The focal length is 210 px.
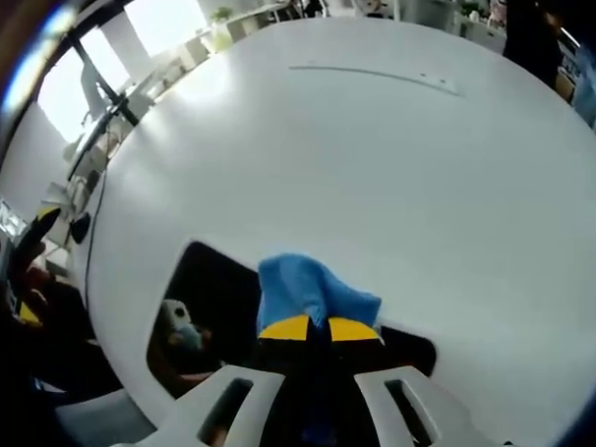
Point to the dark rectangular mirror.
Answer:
(213, 284)

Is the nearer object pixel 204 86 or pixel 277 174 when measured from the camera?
pixel 277 174

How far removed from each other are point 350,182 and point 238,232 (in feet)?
0.354

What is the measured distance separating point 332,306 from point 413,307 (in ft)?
0.205

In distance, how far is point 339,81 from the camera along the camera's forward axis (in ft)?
0.825

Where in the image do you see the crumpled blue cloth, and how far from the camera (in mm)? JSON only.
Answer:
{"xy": [303, 288], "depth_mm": 117}

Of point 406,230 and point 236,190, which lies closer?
point 406,230

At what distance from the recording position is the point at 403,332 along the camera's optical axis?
0.113 metres

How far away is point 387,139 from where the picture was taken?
0.607 feet

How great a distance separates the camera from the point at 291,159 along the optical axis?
0.201 m

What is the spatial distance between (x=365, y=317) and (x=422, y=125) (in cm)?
20.8

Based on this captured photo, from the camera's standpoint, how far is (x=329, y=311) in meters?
0.112

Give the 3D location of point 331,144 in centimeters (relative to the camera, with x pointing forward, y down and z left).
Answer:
(19.7, -7.9, -3.4)

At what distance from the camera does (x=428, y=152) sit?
0.168 meters

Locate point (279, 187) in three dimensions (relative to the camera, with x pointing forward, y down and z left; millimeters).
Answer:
(189, -34, 17)

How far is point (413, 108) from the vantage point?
19.8cm

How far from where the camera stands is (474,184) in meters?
0.143

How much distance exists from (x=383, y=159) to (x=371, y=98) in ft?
0.360

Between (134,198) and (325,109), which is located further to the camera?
(134,198)
